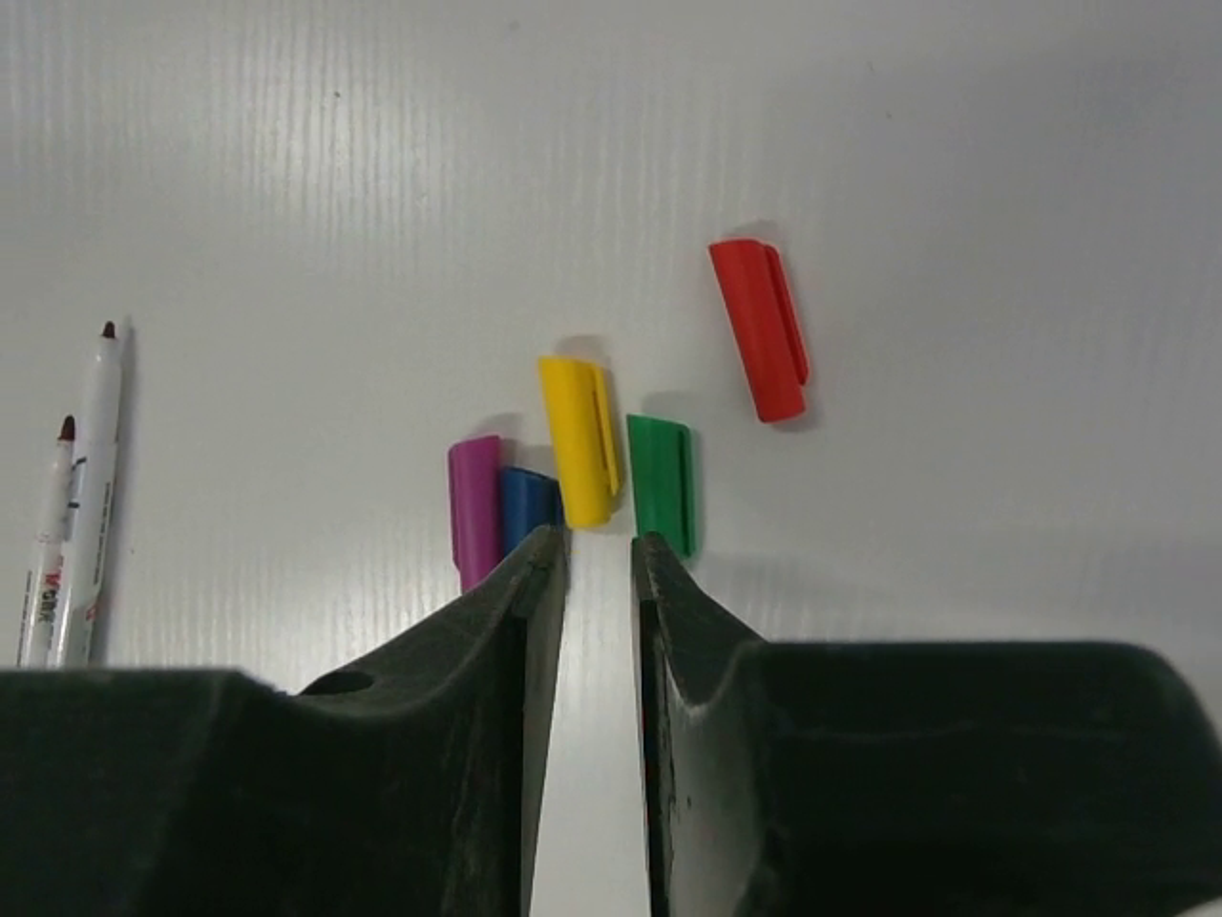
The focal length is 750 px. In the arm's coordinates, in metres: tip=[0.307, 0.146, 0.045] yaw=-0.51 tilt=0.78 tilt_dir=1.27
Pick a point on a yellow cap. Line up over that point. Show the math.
Yellow cap: pixel (575, 386)
Going straight down, the gripper lands at: (636, 510)
Error right in the picture ~ -0.015 m
Error up in the picture ~ 0.028 m
Picture right, in the arm's axes = (cos(yaw), sin(yaw)) = (cos(-0.51), sin(-0.51)) = (0.873, -0.488)
Picture up, in the arm's axes = (-sin(yaw), cos(yaw)) = (0.488, 0.873)
Move = error right * picture right + error up * picture up = -0.015 * (0.873, -0.488) + 0.028 * (0.488, 0.873) = (0.001, 0.032) m
New position = tip + move = (0.307, 0.146) + (0.001, 0.032) = (0.308, 0.178) m
Length of the move = sqrt(0.001**2 + 0.032**2) = 0.032 m
Lined up before moving (within 0.02 m)? 0.032 >= 0.02, so no
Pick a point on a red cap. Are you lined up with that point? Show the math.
Red cap: pixel (749, 268)
Going straight down, the gripper lands at: (636, 510)
Error right in the picture ~ 0.024 m
Error up in the picture ~ 0.055 m
Picture right, in the arm's axes = (cos(yaw), sin(yaw)) = (cos(-0.51), sin(-0.51)) = (0.873, -0.488)
Picture up, in the arm's axes = (-sin(yaw), cos(yaw)) = (0.488, 0.873)
Move = error right * picture right + error up * picture up = 0.024 * (0.873, -0.488) + 0.055 * (0.488, 0.873) = (0.048, 0.036) m
New position = tip + move = (0.307, 0.146) + (0.048, 0.036) = (0.355, 0.182) m
Length of the move = sqrt(0.048**2 + 0.036**2) = 0.060 m
Lined up (within 0.02 m)? 0.060 >= 0.02, so no
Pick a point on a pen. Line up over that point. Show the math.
Pen: pixel (52, 514)
Going straight down, the gripper lands at: (636, 510)
Error right in the picture ~ -0.166 m
Error up in the picture ~ -0.009 m
Picture right, in the arm's axes = (cos(yaw), sin(yaw)) = (cos(-0.51), sin(-0.51)) = (0.873, -0.488)
Picture up, in the arm's axes = (-sin(yaw), cos(yaw)) = (0.488, 0.873)
Move = error right * picture right + error up * picture up = -0.166 * (0.873, -0.488) + (-0.009) * (0.488, 0.873) = (-0.149, 0.073) m
New position = tip + move = (0.307, 0.146) + (-0.149, 0.073) = (0.158, 0.219) m
Length of the move = sqrt((-0.149)**2 + 0.073**2) = 0.166 m
Lined up before moving (within 0.02 m)? 0.166 >= 0.02, so no
